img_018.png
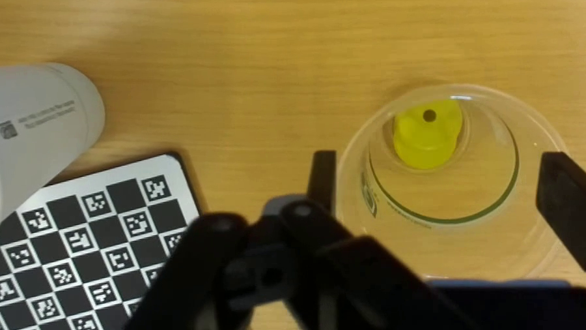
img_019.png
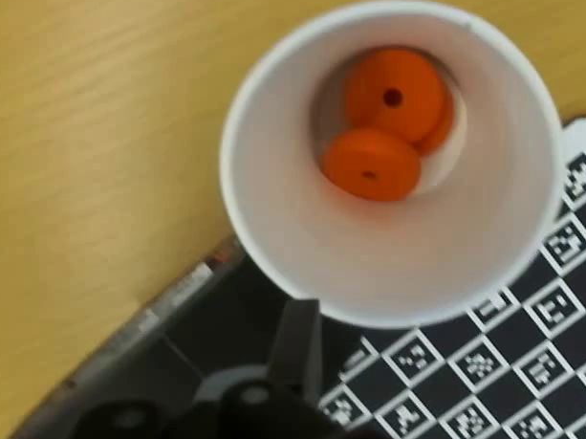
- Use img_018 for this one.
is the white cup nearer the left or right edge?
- Left
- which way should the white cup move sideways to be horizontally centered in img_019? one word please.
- Left
